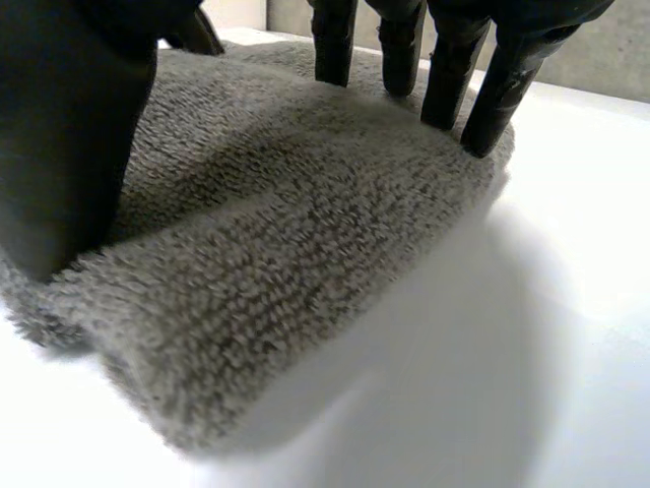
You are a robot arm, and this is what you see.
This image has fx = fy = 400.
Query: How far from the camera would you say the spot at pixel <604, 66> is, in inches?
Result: 21 inches
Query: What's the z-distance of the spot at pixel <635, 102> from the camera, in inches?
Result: 20 inches
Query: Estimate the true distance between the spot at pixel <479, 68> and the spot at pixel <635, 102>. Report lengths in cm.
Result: 22 centimeters
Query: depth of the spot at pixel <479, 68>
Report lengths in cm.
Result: 63 centimeters
